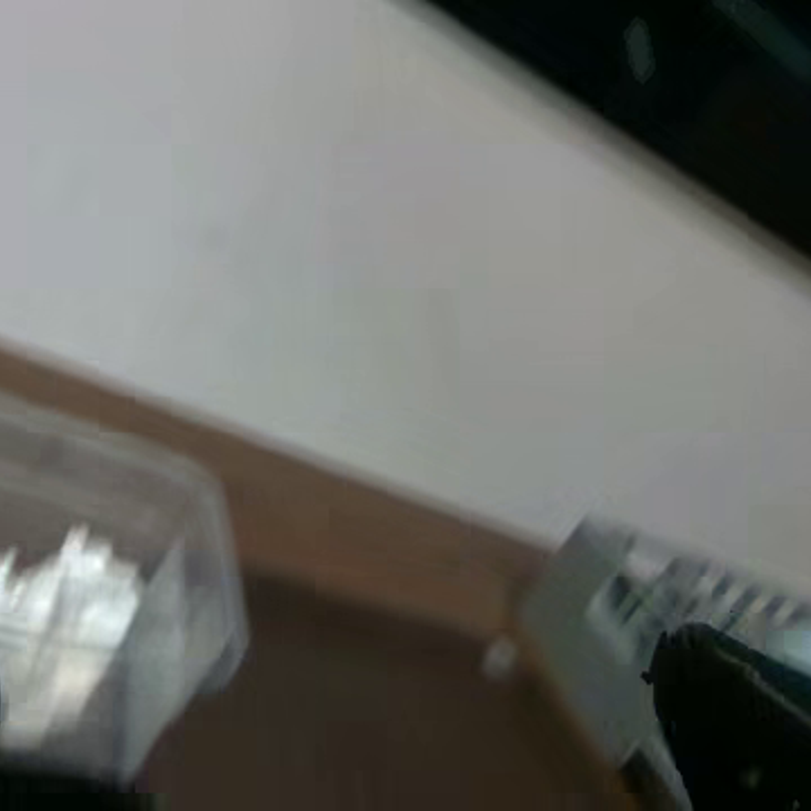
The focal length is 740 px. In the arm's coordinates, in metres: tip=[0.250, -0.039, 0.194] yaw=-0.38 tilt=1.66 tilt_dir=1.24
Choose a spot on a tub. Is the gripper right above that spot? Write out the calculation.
Tub: pixel (46, 519)
Where the gripper would land: below the image
Error right in the image ≈ -0.061 m
Error up in the image ≈ 0.223 m
Image right, in the arm's axes = (cos(yaw), sin(yaw)) = (cos(-0.38), sin(-0.38)) = (0.929, -0.371)
Image up, in the arm's axes = (-sin(yaw), cos(yaw)) = (0.371, 0.929)
Move = error right * image right + error up * image up = -0.061 * (0.929, -0.371) + 0.223 * (0.371, 0.929) = (0.026, 0.230) m
Target = tip + move = (0.250, -0.039) + (0.026, 0.230) = (0.276, 0.191) m
Distance to move = sqrt(0.026^2 + 0.230^2) = 0.231 m
Lined up (within 0.02 m)? 0.231 >= 0.02, so no
